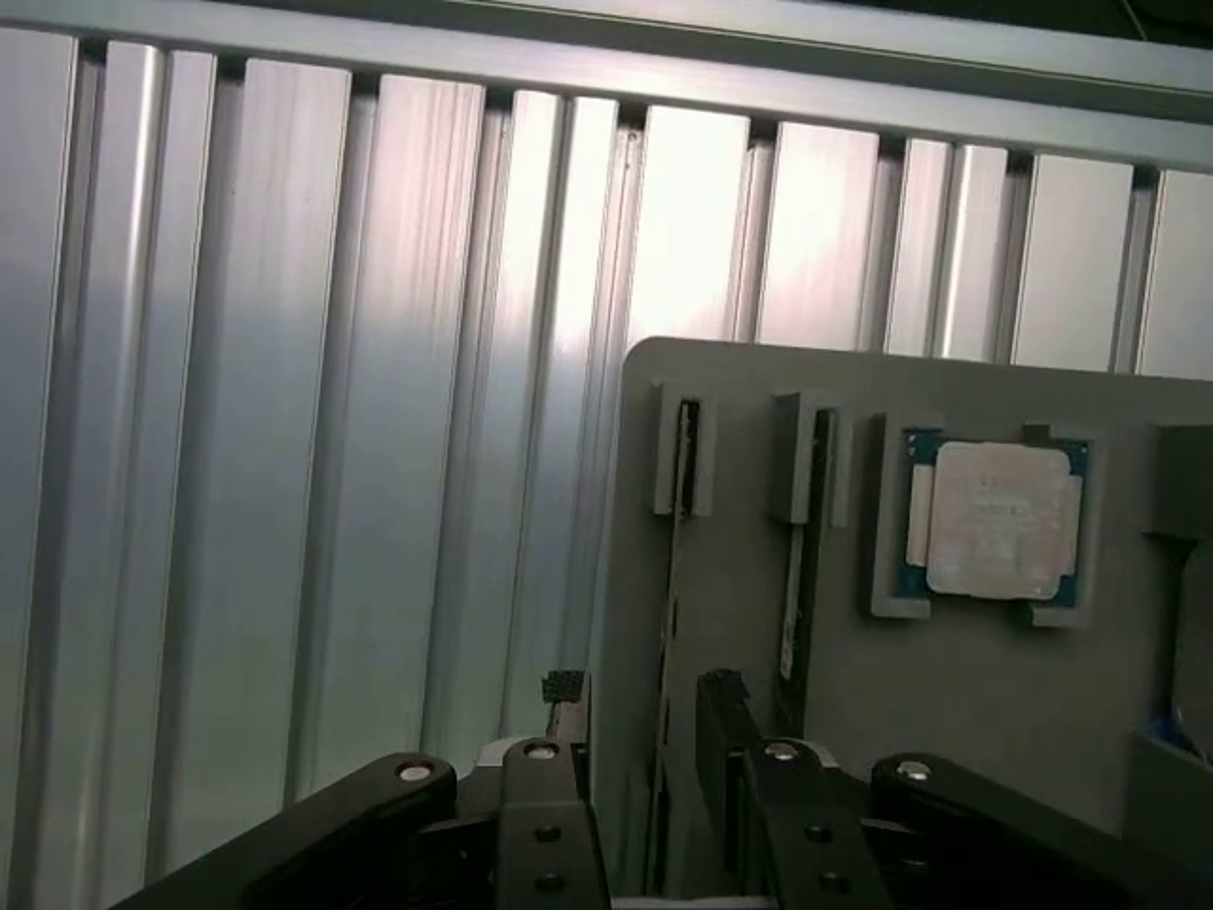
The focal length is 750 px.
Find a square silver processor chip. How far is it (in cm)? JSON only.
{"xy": [999, 526], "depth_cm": 20.5}
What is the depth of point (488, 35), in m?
0.222
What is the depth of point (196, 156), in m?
0.220
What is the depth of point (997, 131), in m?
0.226
